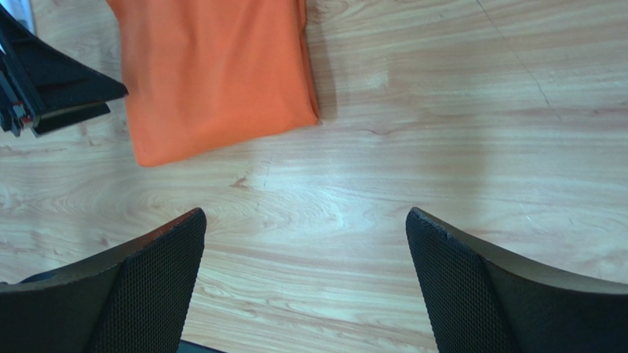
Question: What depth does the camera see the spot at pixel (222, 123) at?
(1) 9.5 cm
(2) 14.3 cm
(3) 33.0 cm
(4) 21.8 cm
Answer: (3)

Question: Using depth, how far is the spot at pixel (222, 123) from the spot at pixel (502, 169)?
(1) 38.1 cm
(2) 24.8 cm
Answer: (2)

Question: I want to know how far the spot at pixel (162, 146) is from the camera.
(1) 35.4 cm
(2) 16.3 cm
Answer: (1)

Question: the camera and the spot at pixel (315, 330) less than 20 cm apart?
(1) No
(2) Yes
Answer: (1)

